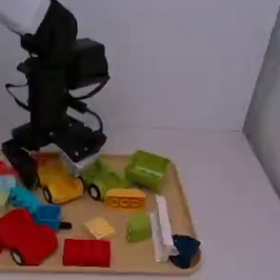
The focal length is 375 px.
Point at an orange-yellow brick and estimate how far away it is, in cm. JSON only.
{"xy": [126, 199], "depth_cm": 58.9}
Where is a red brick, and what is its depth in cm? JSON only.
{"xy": [86, 252], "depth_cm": 50.4}
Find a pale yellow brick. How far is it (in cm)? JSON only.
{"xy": [100, 227], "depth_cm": 54.6}
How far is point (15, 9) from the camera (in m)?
0.436
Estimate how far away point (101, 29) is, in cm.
70.8
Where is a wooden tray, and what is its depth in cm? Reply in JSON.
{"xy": [52, 269], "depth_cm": 49.6}
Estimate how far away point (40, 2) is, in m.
0.451
